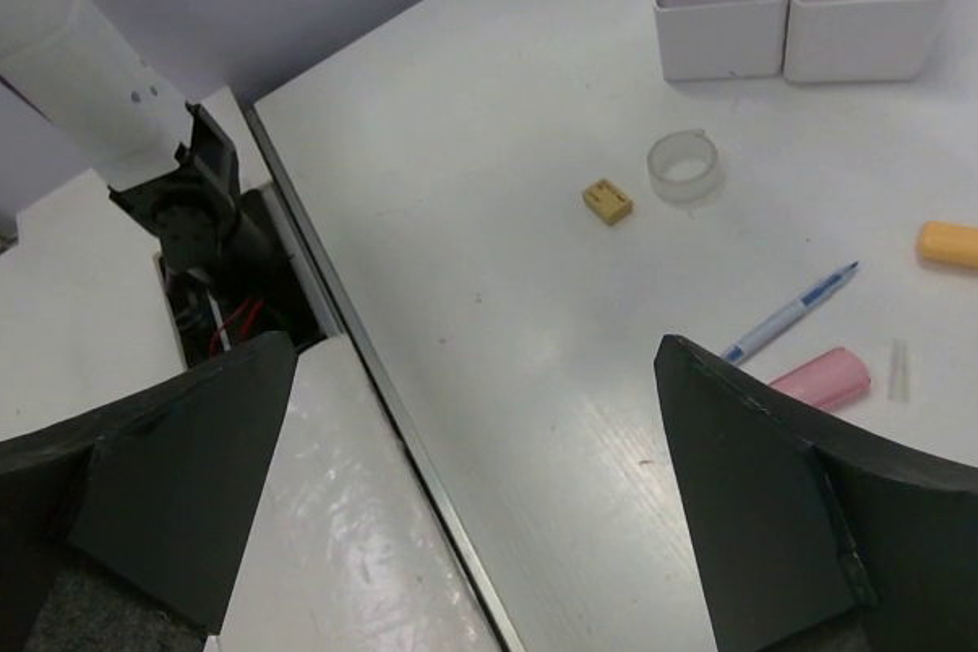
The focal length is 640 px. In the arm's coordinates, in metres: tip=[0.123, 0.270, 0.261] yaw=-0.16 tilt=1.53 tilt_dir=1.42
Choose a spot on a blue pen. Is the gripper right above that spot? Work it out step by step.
Blue pen: pixel (823, 289)
Where the gripper would land: (628, 573)
Offset right in the picture ≈ 0.137 m
Offset up in the picture ≈ 0.149 m
Picture right, in the arm's axes = (cos(yaw), sin(yaw)) = (cos(-0.16), sin(-0.16)) = (0.987, -0.159)
Picture up, in the arm's axes = (-sin(yaw), cos(yaw)) = (0.159, 0.987)
Move = offset right · picture right + offset up · picture up = 0.137 · (0.987, -0.159) + 0.149 · (0.159, 0.987) = (0.159, 0.125) m
New position = tip + move = (0.123, 0.270) + (0.159, 0.125) = (0.282, 0.395) m
Length of the move = √(0.159² + 0.125²) = 0.202 m
Lined up (within 0.02 m)? 0.202 ≥ 0.02, so no
